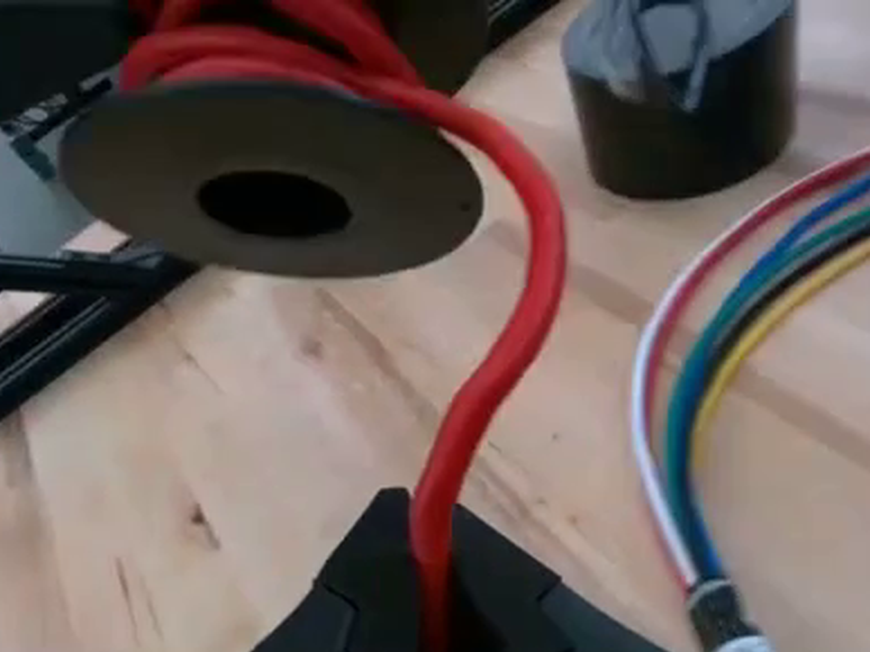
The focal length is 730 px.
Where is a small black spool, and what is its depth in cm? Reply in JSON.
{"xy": [682, 66], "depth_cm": 31.9}
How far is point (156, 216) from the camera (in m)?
0.13
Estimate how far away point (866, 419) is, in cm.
26.8
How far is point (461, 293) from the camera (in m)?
0.40
